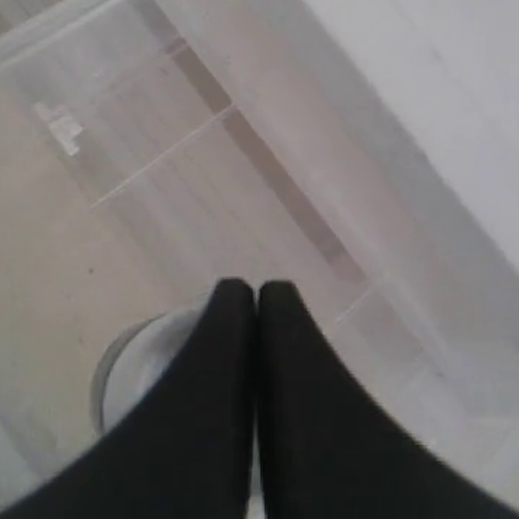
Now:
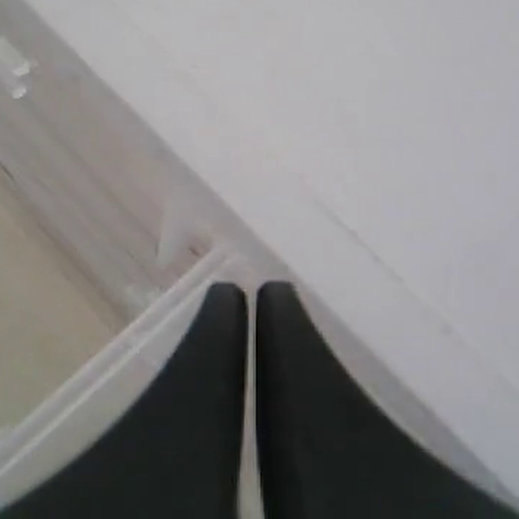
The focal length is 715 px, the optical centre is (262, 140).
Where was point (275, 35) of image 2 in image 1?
out of view
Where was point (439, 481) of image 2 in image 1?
on the gripper
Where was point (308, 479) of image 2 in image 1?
on the gripper
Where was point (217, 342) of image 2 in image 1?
on the gripper
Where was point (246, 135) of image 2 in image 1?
out of view
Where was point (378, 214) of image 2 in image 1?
out of view
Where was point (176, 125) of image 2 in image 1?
out of view
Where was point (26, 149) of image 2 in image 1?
out of view
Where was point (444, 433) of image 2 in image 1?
[413, 173]
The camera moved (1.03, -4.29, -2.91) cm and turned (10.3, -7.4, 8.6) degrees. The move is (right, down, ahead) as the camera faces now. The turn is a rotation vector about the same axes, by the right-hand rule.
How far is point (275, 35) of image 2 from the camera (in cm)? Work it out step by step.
Same point in image 1: out of view, so can't triangulate
Depth ≈ 21.9 cm
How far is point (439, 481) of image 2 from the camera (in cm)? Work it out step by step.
Same point in image 1: it moves with the camera, so can't triangulate
Depth ≈ 6.5 cm
